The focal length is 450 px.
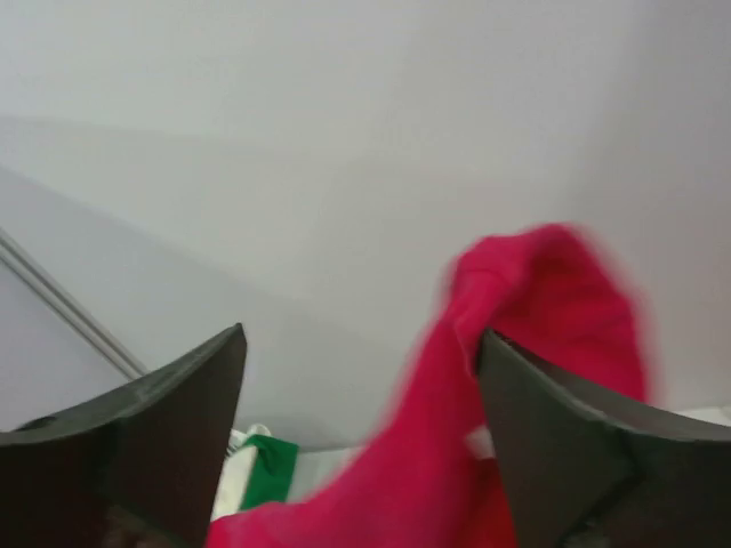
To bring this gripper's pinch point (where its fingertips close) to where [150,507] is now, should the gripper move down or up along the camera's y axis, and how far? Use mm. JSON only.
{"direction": "down", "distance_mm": 24}

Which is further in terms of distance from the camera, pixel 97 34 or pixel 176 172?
pixel 176 172

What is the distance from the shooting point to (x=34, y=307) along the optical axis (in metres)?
0.79

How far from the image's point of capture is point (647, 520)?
2.44 inches

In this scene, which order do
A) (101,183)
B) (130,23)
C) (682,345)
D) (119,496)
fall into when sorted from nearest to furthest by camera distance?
(119,496)
(130,23)
(682,345)
(101,183)

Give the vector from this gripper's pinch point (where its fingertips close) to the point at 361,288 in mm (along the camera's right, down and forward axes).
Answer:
(-1, -3, 469)

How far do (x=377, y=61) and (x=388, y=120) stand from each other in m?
0.06

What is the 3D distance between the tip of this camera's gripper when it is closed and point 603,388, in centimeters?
7.7

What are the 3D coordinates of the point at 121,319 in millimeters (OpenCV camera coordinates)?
(-440, 80, 807)

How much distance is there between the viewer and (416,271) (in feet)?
1.90

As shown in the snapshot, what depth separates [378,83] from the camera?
1.458 feet

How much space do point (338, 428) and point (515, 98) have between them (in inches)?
25.93

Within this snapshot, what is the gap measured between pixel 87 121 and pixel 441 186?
1.472 ft

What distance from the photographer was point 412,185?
0.50 m

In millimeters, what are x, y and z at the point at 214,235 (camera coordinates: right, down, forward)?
(-209, -55, 625)

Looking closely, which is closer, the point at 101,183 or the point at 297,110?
the point at 297,110

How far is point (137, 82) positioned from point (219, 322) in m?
0.38

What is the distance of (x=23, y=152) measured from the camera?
0.62 meters

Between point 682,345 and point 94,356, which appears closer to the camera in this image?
point 682,345

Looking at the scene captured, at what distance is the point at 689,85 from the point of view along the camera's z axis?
0.38 meters

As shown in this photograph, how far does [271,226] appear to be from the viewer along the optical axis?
590 mm

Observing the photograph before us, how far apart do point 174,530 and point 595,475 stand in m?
0.09

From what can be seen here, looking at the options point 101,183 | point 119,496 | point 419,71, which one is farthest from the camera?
point 101,183

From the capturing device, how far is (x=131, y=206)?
62.8 centimetres

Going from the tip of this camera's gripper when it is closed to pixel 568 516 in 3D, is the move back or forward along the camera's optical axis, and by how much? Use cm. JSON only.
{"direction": "back", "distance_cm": 6.6}

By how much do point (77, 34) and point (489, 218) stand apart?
50.2cm

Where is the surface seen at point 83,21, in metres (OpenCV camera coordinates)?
(-0.302, -0.274, 0.477)
